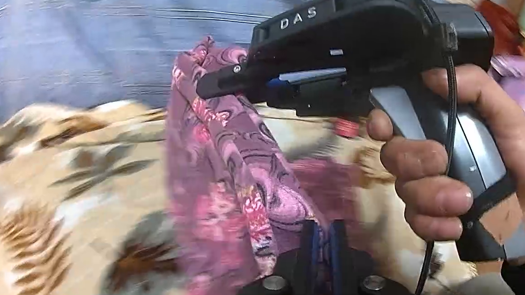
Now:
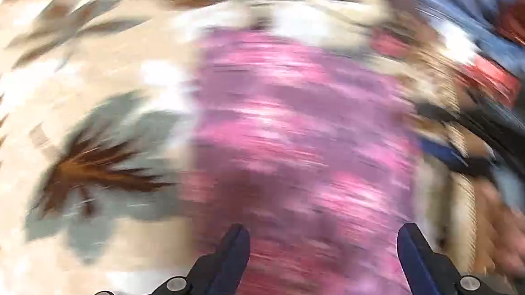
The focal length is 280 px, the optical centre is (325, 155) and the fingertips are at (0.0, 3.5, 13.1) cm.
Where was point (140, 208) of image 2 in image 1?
[183, 282]
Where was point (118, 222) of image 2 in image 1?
[168, 293]
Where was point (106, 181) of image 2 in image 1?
[156, 267]
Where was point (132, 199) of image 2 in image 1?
[176, 277]
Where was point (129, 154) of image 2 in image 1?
[167, 249]
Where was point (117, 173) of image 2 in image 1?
[162, 262]
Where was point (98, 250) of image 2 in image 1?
out of view
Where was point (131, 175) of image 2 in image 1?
[172, 262]
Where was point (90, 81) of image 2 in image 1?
[129, 206]
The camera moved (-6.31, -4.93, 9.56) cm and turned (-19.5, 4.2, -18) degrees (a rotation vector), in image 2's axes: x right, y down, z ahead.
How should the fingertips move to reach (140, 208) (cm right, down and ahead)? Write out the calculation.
Match in image 1: (183, 282)
Lens distortion: too large to triangulate
Depth by eye ≈ 17.2 cm
Right of the camera ≈ -13.7 cm
Down from the camera ≈ 3.9 cm
Offset = (right, down, depth) - fingertips = (-13.7, 3.9, 17.2) - (0.0, 3.5, 13.1) = (-13.7, 0.4, 4.1) cm
Would the fingertips close on that exact spot? no
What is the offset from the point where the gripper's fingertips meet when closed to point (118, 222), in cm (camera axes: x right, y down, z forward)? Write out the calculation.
Match in image 1: (168, 293)
Lens distortion: too large to triangulate
Depth by eye ≈ 15.9 cm
Right of the camera ≈ -15.2 cm
Down from the camera ≈ 4.9 cm
Offset = (right, down, depth) - fingertips = (-15.2, 4.9, 15.9) - (0.0, 3.5, 13.1) = (-15.2, 1.4, 2.8) cm
Would the fingertips close on that exact spot? no
